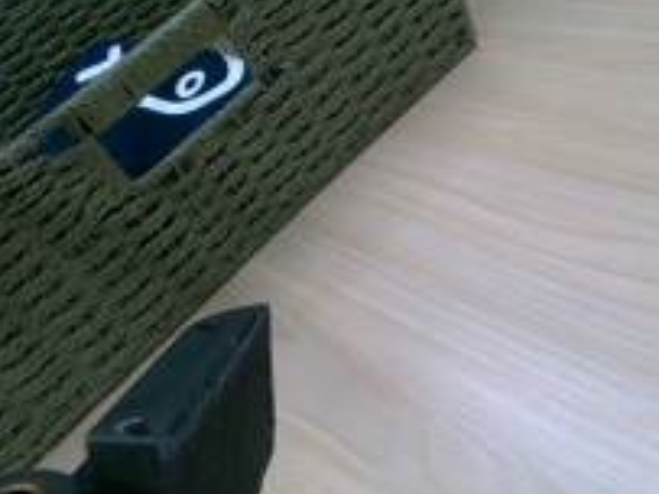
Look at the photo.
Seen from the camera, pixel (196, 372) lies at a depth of 0.083 m.
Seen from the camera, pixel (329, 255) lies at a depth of 0.372 m.
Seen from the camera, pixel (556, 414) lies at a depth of 0.255 m.
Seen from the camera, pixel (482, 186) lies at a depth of 0.362 m.
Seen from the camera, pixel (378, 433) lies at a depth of 0.283 m.
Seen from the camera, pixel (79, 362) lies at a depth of 0.348 m.
